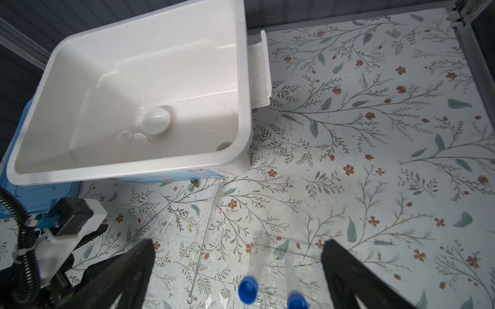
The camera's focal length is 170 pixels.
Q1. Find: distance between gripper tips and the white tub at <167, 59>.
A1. 33.7 cm, roughly.

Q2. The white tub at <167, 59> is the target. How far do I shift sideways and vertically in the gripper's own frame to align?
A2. Go 12.8 cm left and 8.4 cm up.

